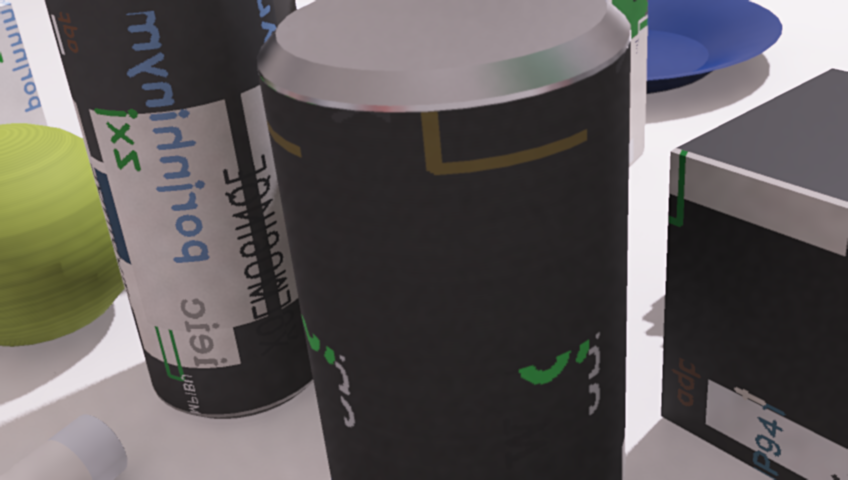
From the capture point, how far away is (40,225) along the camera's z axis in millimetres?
279

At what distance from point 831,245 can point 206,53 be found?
0.140 m

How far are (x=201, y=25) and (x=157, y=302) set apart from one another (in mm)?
75

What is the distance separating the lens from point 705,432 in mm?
245

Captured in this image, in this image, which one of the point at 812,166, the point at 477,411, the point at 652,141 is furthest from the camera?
the point at 652,141

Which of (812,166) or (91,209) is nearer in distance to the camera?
(812,166)

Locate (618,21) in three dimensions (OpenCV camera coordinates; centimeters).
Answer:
(3.3, -3.7, 16.5)

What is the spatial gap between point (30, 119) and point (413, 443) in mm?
336

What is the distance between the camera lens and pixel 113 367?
0.300 meters

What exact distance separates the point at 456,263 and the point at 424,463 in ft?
0.145

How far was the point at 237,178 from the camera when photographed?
23.7 centimetres

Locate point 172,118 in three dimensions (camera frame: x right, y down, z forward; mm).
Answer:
(-58, -28, 225)

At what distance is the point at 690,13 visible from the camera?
0.520m

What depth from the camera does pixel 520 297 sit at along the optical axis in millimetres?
163

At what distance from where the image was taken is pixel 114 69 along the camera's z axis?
0.220 m

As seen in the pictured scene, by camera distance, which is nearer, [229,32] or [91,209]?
[229,32]

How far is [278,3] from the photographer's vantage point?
334 millimetres

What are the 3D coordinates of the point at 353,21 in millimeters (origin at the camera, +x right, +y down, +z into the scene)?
(-12, -39, 173)

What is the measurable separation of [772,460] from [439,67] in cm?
14.0

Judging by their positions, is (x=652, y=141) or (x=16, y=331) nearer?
(x=16, y=331)

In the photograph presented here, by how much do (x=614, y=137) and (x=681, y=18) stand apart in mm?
386

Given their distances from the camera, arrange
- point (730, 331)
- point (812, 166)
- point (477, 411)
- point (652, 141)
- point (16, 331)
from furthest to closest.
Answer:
point (652, 141)
point (16, 331)
point (730, 331)
point (812, 166)
point (477, 411)

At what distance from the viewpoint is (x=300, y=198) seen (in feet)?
0.547
